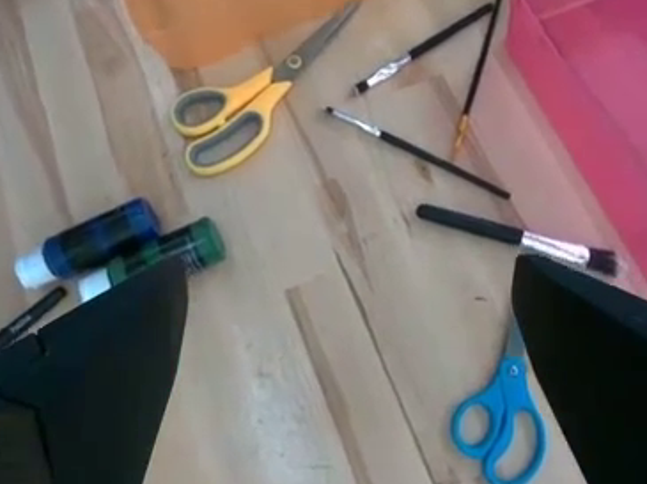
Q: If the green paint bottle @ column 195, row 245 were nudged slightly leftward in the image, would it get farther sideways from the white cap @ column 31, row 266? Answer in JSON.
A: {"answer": "no"}
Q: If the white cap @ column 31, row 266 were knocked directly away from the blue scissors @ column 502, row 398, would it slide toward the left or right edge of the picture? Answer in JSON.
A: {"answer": "left"}
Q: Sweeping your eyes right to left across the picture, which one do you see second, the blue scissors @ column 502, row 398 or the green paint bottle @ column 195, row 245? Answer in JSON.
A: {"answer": "the green paint bottle"}
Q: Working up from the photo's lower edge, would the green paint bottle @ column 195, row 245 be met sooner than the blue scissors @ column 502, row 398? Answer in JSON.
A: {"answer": "no"}
